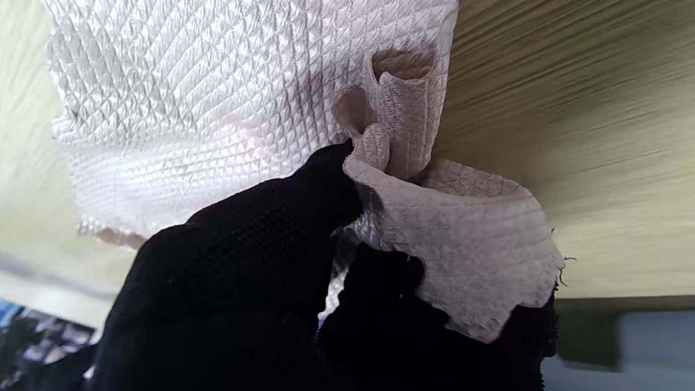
camera-to-spot at pixel 589,50 distance (centimeters): 6.5
the spot at pixel 607,176 distance to camera (centimeters): 9.1
depth of the spot at pixel 648,130 (centimeters): 7.7
camera range to the spot at pixel 636,182 (centimeters): 9.1
